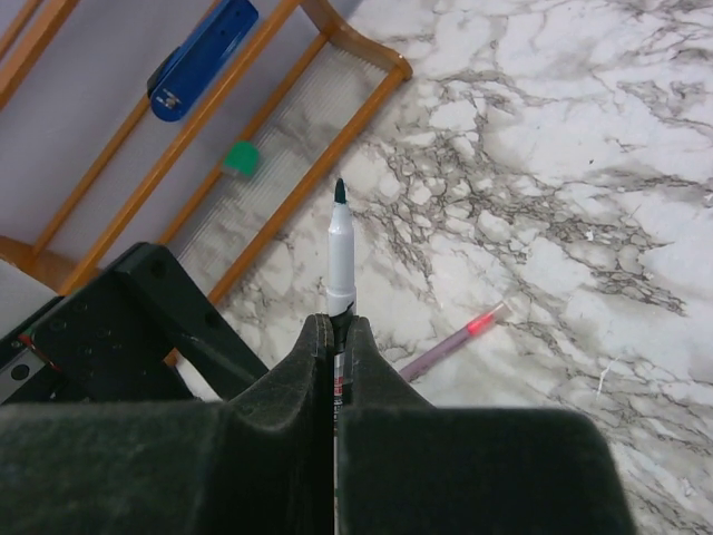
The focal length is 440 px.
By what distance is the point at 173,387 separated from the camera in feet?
0.702

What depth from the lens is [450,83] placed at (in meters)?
0.500

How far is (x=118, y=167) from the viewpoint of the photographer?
564 millimetres

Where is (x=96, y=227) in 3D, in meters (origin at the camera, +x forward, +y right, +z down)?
(0.593, -0.361, -0.059)

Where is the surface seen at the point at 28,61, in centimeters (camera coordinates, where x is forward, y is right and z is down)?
(37.3, -28.7, -18.0)

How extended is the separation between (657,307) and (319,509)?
0.344 meters

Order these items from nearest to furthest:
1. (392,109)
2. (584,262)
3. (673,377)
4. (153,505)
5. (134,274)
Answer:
(153,505)
(134,274)
(673,377)
(584,262)
(392,109)

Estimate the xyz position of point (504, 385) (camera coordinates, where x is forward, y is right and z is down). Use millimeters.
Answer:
(364, 121, 96)

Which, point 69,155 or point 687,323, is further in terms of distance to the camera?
point 69,155

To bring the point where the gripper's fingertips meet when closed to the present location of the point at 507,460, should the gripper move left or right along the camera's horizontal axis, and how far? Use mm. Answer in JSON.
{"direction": "right", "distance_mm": 16}

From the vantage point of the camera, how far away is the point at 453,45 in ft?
1.699

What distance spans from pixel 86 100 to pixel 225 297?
291 millimetres

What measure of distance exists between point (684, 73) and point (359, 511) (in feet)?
1.579

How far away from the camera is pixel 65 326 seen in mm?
170

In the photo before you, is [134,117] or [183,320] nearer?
[183,320]

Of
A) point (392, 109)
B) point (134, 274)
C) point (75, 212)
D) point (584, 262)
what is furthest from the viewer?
point (75, 212)

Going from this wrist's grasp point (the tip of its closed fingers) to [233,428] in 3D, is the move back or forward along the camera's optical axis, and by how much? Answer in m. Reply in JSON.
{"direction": "back", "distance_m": 0.110}

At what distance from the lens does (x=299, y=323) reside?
0.498 m

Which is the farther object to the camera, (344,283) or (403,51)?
(403,51)

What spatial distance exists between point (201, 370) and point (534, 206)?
324mm

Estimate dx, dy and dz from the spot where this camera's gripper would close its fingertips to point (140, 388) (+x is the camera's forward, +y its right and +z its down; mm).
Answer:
(47, -93, 34)

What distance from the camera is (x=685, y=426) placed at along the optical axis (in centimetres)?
29.6

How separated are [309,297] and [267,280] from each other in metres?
0.073

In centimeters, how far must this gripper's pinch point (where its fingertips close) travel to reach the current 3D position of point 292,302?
37.2

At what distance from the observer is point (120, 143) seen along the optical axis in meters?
0.546

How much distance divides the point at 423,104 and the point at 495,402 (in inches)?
13.43

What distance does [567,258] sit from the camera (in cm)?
37.2
